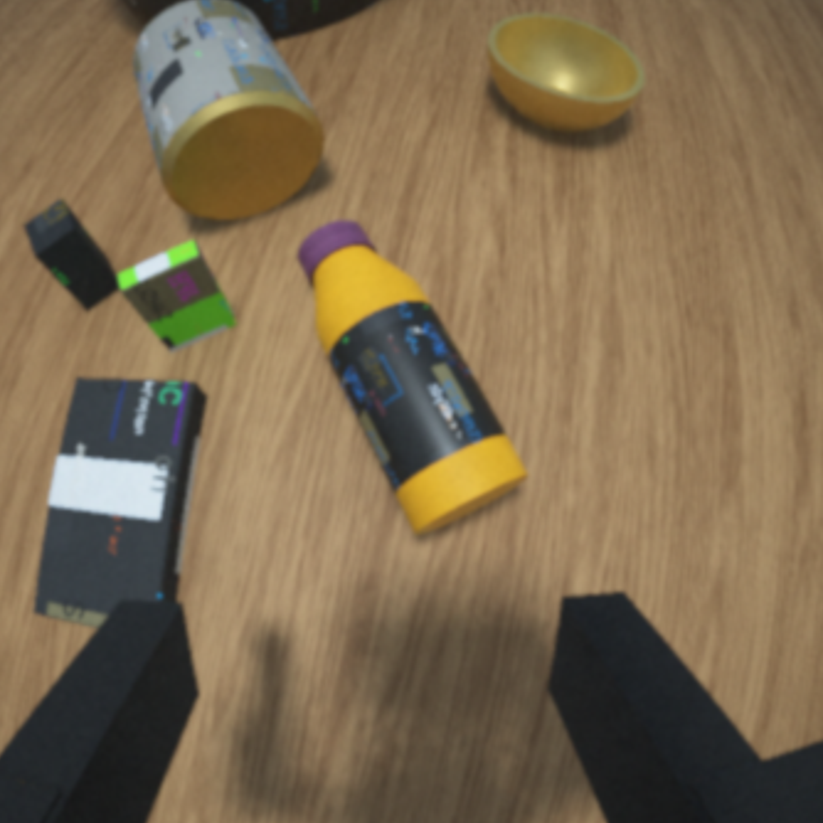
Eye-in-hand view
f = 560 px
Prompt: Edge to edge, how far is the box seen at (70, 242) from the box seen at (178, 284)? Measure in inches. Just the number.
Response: 1.6

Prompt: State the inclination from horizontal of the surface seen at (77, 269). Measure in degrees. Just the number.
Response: 90

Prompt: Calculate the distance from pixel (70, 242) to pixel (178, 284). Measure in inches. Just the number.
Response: 2.4

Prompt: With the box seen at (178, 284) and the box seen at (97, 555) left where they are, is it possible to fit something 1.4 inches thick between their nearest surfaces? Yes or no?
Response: no

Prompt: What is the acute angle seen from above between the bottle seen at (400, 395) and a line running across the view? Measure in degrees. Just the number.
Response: 63

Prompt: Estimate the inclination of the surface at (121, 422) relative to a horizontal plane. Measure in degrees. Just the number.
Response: 0

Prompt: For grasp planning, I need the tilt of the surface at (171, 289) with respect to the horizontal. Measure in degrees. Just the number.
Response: 90

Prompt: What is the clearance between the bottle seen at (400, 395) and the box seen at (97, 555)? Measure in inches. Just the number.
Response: 2.0

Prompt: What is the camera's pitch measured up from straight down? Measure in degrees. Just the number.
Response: 19

